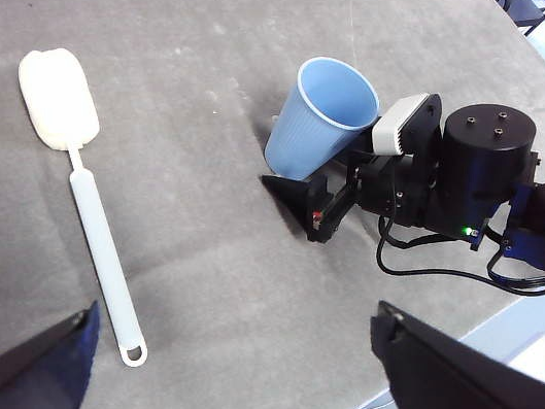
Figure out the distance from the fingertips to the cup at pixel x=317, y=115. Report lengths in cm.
29.2cm

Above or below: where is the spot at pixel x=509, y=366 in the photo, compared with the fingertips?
Below

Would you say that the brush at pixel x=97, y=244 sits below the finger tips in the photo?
No

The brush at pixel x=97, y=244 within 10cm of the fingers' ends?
No

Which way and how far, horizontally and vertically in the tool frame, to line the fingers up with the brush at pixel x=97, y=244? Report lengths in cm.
11.0cm left, then 7.2cm down

